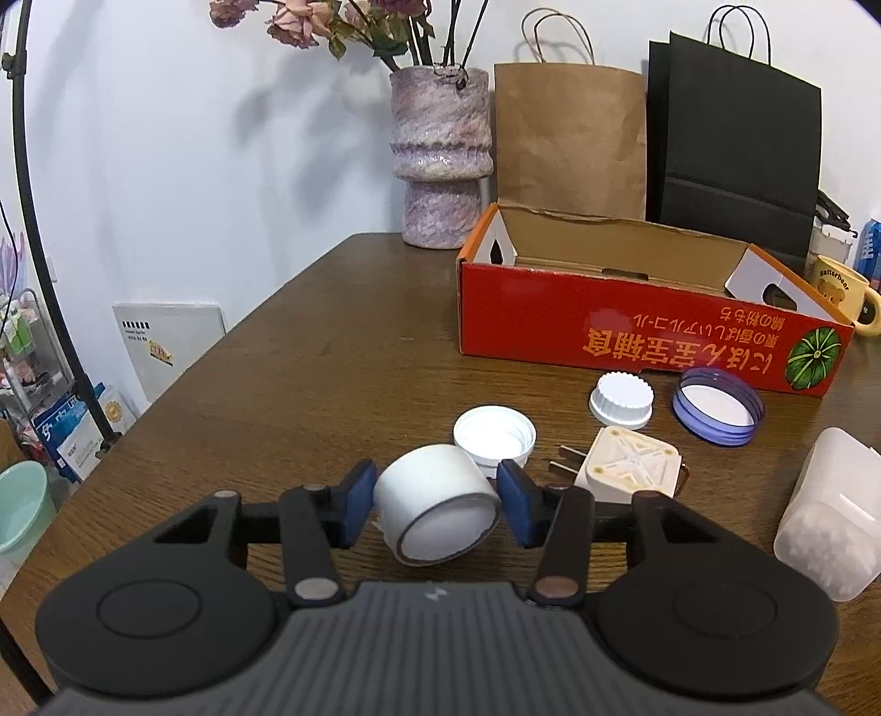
Q: Two claims: the white lid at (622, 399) is to the left of the purple vase, or the white lid is to the right of the purple vase, from the camera's view. Which direction appears in the true claim: left or right?
A: right
Q: If this photo were mirrored left-to-right, would the white lid then appear to the right of the tape roll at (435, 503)?
A: no
Q: If the photo is cropped starting at the lower edge, would the purple vase be removed before the tape roll?
A: no
Q: If the red cardboard box at (607, 294) were knocked straight sideways toward the farther of the photo's left and right edges, which edge would it head for, right or left?
A: left
Q: If a robot cleared objects in order of distance from the camera, farthest first, would the purple vase be cleared before the tape roll?
A: yes
Q: Would the tape roll take up more of the picture if it were relocated to the white lid's position?
A: no
